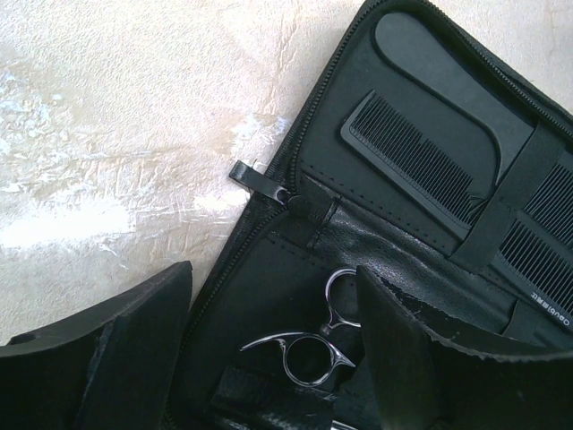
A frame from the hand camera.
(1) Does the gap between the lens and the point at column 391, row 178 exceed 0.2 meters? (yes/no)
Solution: no
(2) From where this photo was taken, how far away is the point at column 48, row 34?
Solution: It's 0.140 meters away.
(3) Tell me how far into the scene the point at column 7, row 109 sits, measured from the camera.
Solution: Estimated at 0.135 meters.
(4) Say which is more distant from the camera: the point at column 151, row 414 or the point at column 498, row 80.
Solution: The more distant is the point at column 498, row 80.
